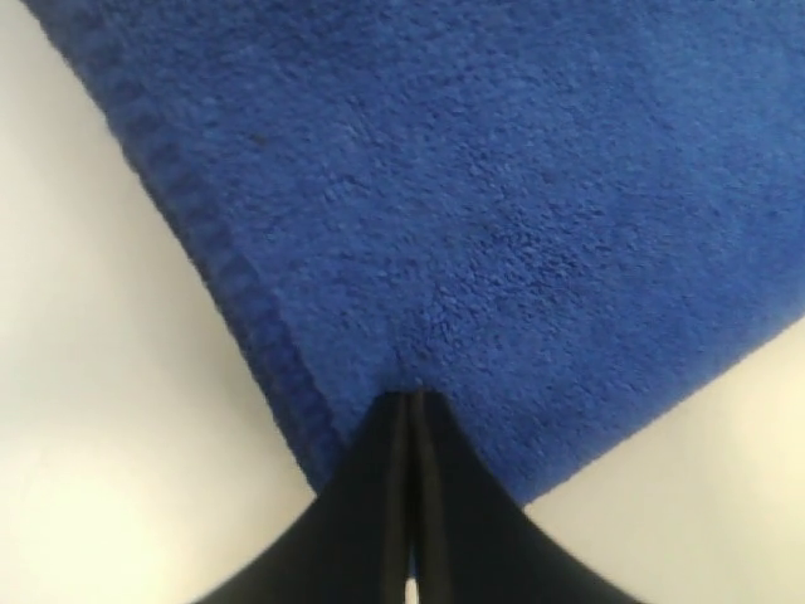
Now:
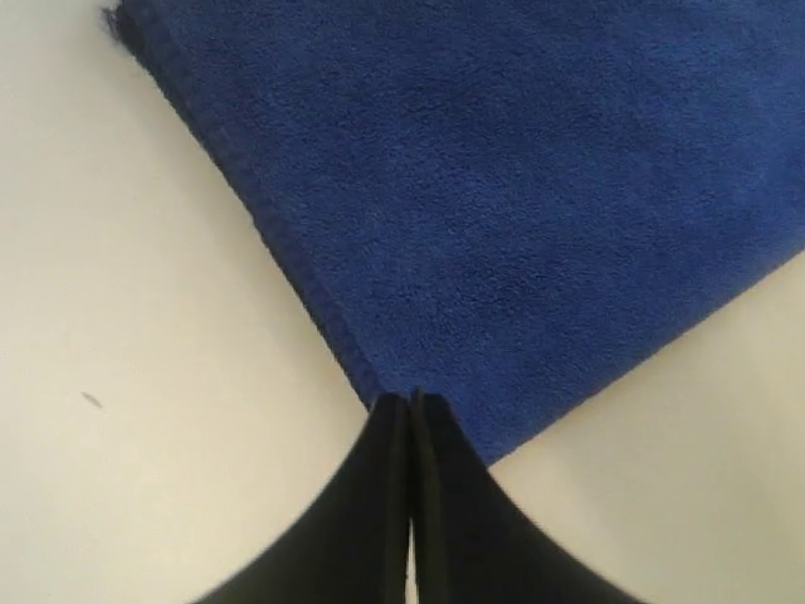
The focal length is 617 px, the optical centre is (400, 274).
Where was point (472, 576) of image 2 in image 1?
on the gripper
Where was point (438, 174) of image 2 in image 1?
[463, 61]
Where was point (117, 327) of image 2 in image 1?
out of view
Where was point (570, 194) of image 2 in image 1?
[666, 113]
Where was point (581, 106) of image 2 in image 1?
out of view
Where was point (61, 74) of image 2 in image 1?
out of view
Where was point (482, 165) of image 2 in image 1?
[538, 51]
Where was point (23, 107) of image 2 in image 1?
out of view
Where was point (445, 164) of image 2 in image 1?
[478, 43]
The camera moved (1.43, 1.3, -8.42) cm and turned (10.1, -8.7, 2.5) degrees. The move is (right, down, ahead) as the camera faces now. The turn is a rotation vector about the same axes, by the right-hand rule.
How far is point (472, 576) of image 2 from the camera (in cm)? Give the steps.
Same point in image 1: it moves with the camera, so can't triangulate
Estimated depth ≈ 6.3 cm
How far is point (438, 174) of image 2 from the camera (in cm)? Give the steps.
Same point in image 1: (463, 61)
Lens distortion: small
Corrected for the turn = (463, 61) rotated by (-10.1, 8.7, -2.5) degrees = (548, 169)
Parallax in x = 548 - 438 = 110 px
Pixels from centre = 548 - 400 = 148 px
Depth = (focal length * move right - pixels from centre * move ahead) / parallax = (617 * 1.43 - 148 * (-8.42)) / 110 = (882.31 - (-1246.16)) / 110 = 2128.47 / 110 = 19.3 cm
